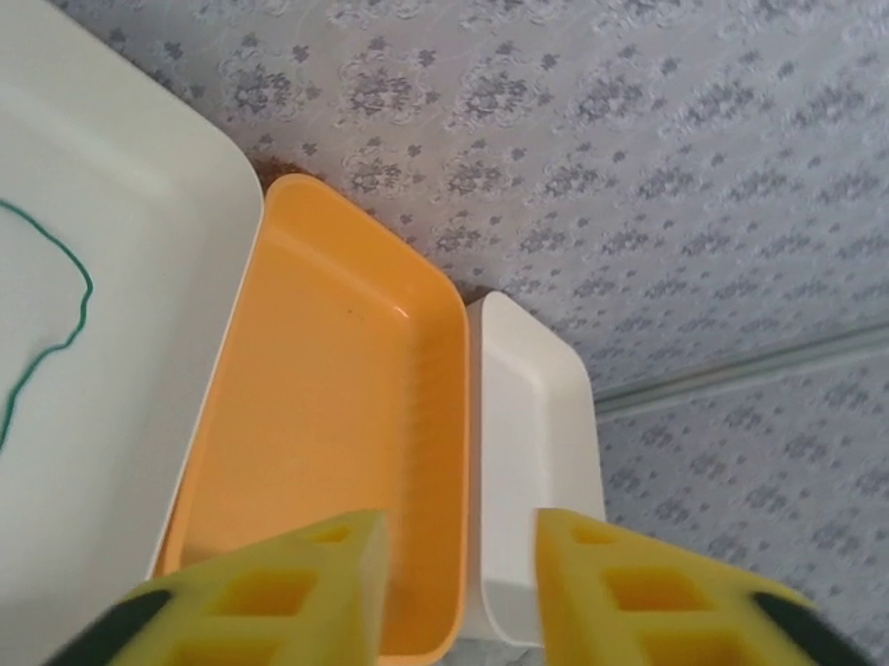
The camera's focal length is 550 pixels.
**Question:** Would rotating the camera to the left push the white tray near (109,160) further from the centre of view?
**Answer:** no

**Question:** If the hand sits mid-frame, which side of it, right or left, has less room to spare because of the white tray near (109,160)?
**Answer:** left

